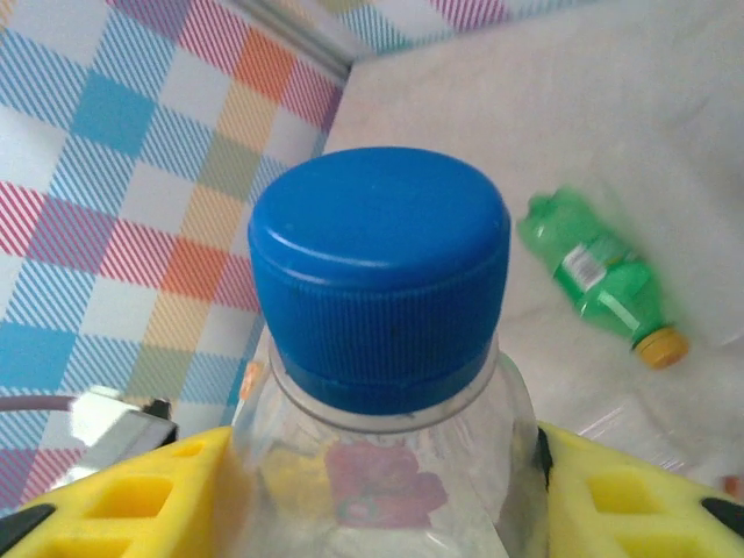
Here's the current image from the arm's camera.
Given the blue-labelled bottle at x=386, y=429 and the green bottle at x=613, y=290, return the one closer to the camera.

Closer: the blue-labelled bottle

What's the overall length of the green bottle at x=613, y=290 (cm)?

16.5 centimeters end to end.

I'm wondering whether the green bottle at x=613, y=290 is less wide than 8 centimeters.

yes

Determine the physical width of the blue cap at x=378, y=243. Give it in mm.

About 35 millimeters, judging by the image.

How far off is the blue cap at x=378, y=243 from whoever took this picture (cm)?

Estimated at 5.8 centimeters.

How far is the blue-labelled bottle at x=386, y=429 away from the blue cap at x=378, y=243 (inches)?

Approximately 1.1 inches.

